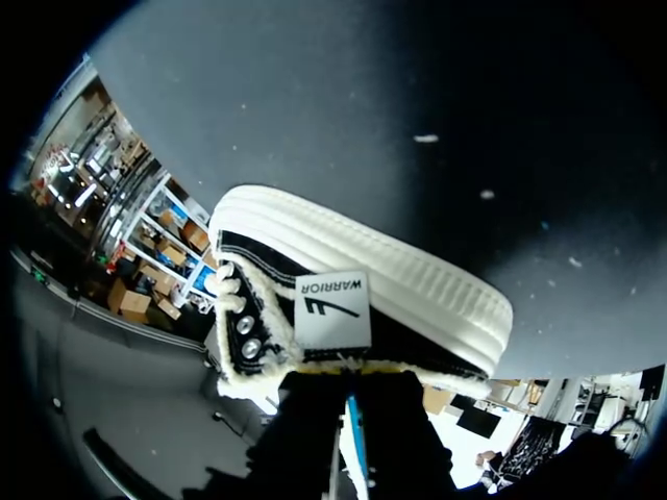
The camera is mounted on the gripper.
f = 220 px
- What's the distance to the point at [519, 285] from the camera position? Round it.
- 7 cm.
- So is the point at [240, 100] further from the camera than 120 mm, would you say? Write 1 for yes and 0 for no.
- 0
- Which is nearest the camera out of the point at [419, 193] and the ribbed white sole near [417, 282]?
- The point at [419, 193] is nearer.
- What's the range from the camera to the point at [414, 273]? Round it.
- It's 10 cm away.
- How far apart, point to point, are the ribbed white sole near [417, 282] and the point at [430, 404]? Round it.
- About 187 cm, straight-line.
